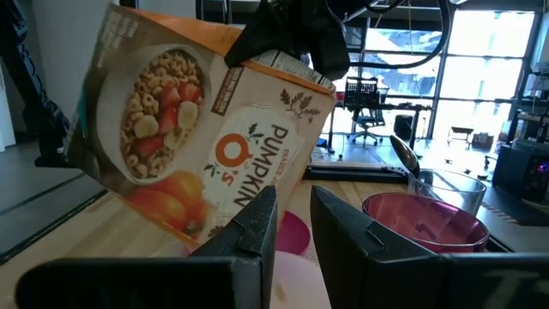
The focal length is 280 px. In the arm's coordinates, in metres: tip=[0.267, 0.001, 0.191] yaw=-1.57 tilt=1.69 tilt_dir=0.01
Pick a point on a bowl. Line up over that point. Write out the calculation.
Bowl: pixel (441, 227)
Going straight down, the gripper lands: below the image
Error right in the image: about 0.144 m
Error up in the image: about 0.122 m
Image right, in the arm's axes = (cos(yaw), sin(yaw)) = (cos(-1.57), sin(-1.57)) = (0.001, -1.000)
Image up, in the arm's axes = (-sin(yaw), cos(yaw)) = (1.000, 0.001)
Move = error right * image right + error up * image up = 0.144 * (0.001, -1.000) + 0.122 * (1.000, 0.001) = (0.122, -0.144) m
Target = tip + move = (0.267, 0.001) + (0.122, -0.144) = (0.389, -0.143) m
Distance to move = sqrt(0.122^2 + (-0.144)^2) = 0.189 m
Lined up before moving (within 0.02 m)? 0.189 >= 0.02, so no
